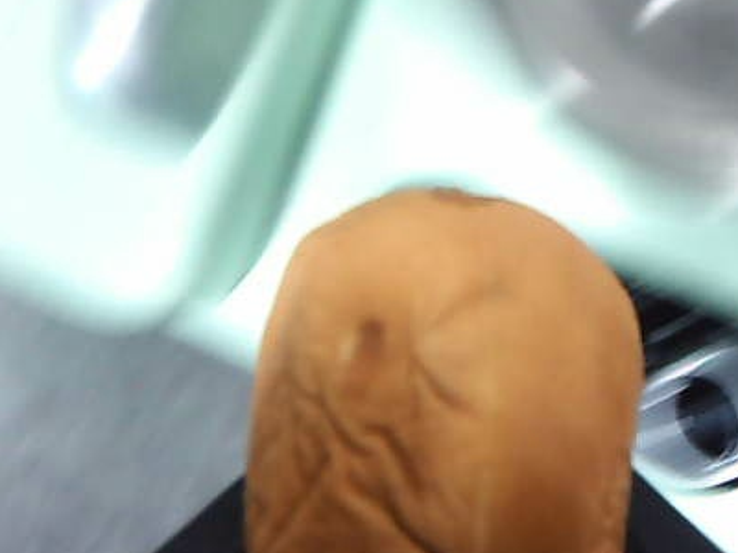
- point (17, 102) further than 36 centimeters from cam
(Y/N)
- N
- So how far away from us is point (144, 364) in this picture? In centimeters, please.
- 32.5 centimeters.
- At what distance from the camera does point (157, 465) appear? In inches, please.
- Roughly 12.9 inches from the viewpoint.
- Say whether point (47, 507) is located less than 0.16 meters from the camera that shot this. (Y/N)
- N
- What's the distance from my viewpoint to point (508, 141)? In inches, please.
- Depth: 8.8 inches.
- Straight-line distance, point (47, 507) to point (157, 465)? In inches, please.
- Close to 2.1 inches.
